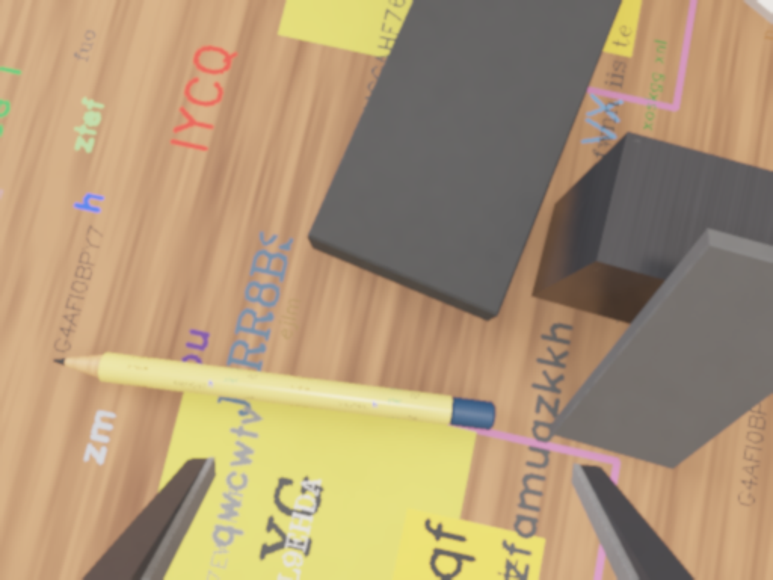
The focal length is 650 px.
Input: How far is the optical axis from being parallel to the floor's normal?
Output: 8 deg
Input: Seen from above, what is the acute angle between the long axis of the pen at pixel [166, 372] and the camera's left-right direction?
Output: 7 deg
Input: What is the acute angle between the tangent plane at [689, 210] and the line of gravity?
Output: 90 deg
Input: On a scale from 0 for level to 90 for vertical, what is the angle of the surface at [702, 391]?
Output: 60 deg
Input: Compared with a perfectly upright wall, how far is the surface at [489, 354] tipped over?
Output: 90 deg
